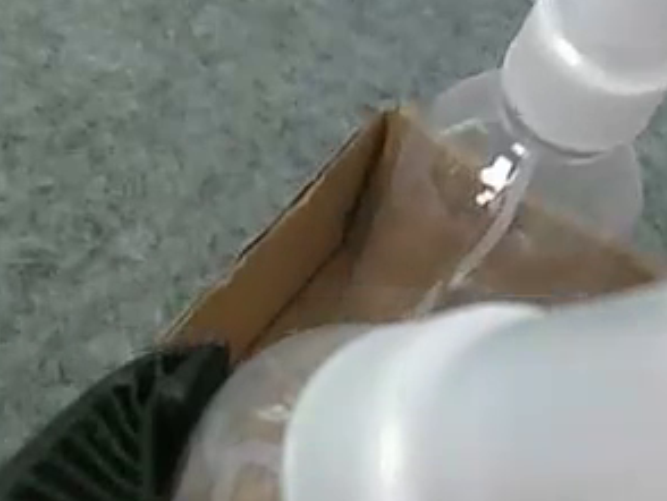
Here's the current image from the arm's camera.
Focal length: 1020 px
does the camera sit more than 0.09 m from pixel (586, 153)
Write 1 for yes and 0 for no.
1
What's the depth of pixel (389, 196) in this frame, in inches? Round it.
9 in.
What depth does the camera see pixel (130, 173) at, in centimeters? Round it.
26 cm.
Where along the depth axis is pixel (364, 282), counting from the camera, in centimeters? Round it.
25 cm.
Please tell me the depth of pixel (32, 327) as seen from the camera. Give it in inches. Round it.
9 in.
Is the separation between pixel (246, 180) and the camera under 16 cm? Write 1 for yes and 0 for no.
0
